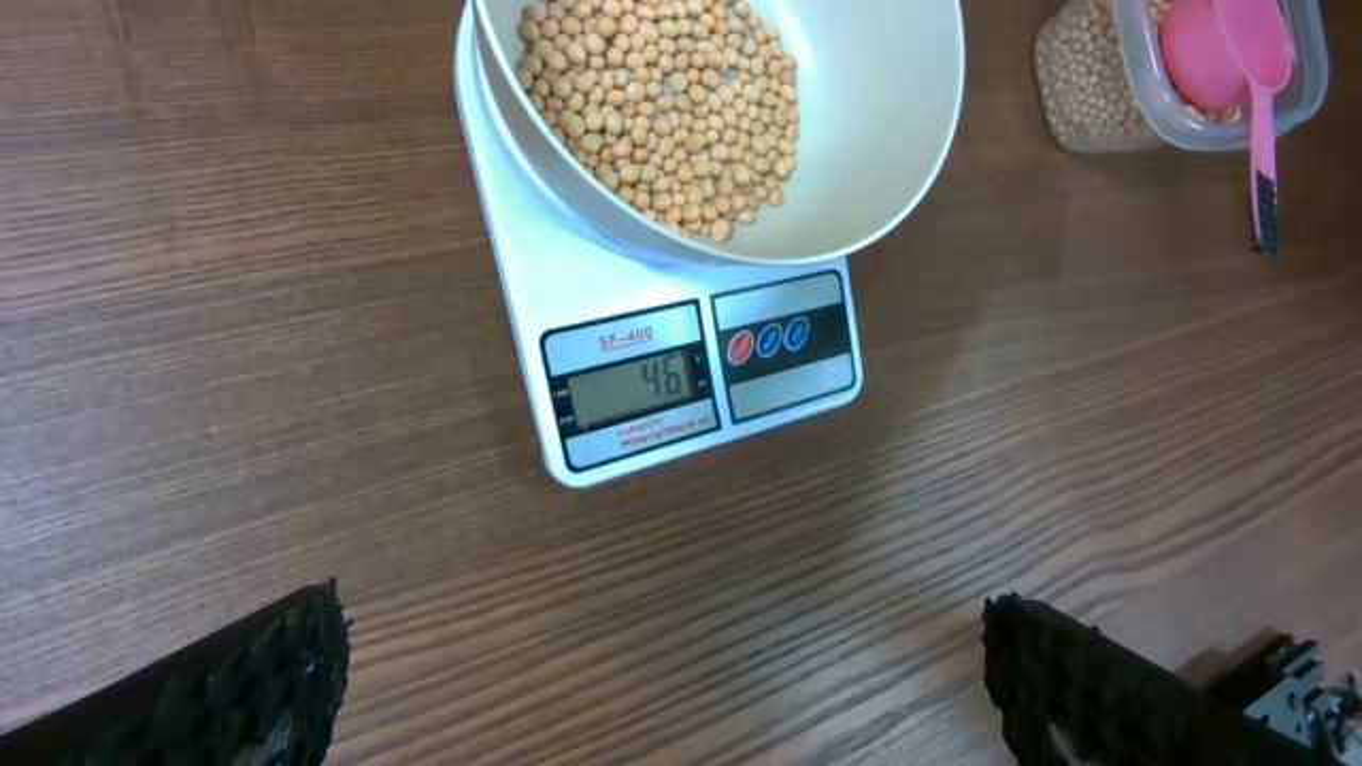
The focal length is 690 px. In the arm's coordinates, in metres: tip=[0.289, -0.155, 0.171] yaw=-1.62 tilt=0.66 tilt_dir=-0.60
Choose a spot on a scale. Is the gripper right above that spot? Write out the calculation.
Scale: pixel (684, 354)
Spot straight below the gripper: (498, 510)
Offset right in the picture ≈ 0.068 m
Offset up in the picture ≈ 0.061 m
Picture right, in the arm's axes = (cos(yaw), sin(yaw)) = (cos(-1.62), sin(-1.62)) = (-0.049, -0.999)
Picture up, in the arm's axes = (-sin(yaw), cos(yaw)) = (0.999, -0.049)
Move = offset right * picture right + offset up * picture up = 0.068 * (-0.049, -0.999) + 0.061 * (0.999, -0.049) = (0.058, -0.071) m
Target = tip + move = (0.289, -0.155) + (0.058, -0.071) = (0.347, -0.226) m
Length of the move = sqrt(0.058^2 + (-0.071)^2) = 0.092 m
Lined up (within 0.02 m)? 0.092 >= 0.02, so no
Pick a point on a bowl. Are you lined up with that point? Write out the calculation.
Bowl: pixel (877, 50)
Spot straight below the gripper: (498, 510)
Offset right in the picture ≈ 0.124 m
Offset up in the picture ≈ 0.175 m
Picture right, in the arm's axes = (cos(yaw), sin(yaw)) = (cos(-1.62), sin(-1.62)) = (-0.049, -0.999)
Picture up, in the arm's axes = (-sin(yaw), cos(yaw)) = (0.999, -0.049)
Move = offset right * picture right + offset up * picture up = 0.124 * (-0.049, -0.999) + 0.175 * (0.999, -0.049) = (0.169, -0.132) m
Target = tip + move = (0.289, -0.155) + (0.169, -0.132) = (0.458, -0.287) m
Length of the move = sqrt(0.169^2 + (-0.132)^2) = 0.214 m
Lined up (within 0.02 m)? 0.214 >= 0.02, so no
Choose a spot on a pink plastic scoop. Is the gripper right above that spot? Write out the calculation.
Pink plastic scoop: pixel (1222, 39)
Spot straight below the gripper: (498, 510)
Offset right in the picture ≈ 0.353 m
Offset up in the picture ≈ 0.242 m
Picture right, in the arm's axes = (cos(yaw), sin(yaw)) = (cos(-1.62), sin(-1.62)) = (-0.049, -0.999)
Picture up, in the arm's axes = (-sin(yaw), cos(yaw)) = (0.999, -0.049)
Move = offset right * picture right + offset up * picture up = 0.353 * (-0.049, -0.999) + 0.242 * (0.999, -0.049) = (0.224, -0.365) m
Target = tip + move = (0.289, -0.155) + (0.224, -0.365) = (0.513, -0.520) m
Length of the move = sqrt(0.224^2 + (-0.365)^2) = 0.428 m
Lined up (within 0.02 m)? 0.428 >= 0.02, so no
